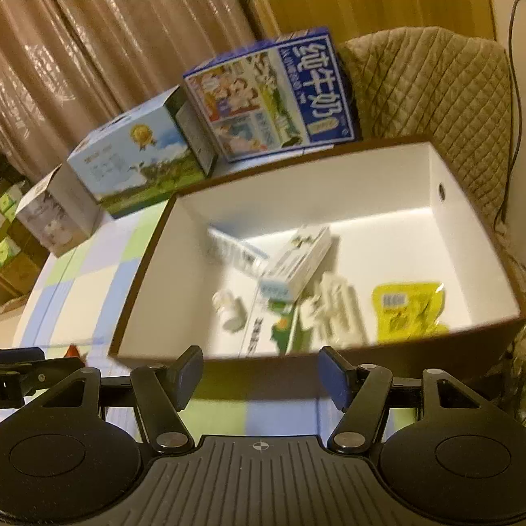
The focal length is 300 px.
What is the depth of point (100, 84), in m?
1.107
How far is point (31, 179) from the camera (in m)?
1.545
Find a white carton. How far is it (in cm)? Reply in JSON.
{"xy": [291, 269], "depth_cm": 30.9}
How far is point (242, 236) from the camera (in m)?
0.448
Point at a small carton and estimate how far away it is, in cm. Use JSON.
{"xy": [57, 211], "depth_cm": 58.9}
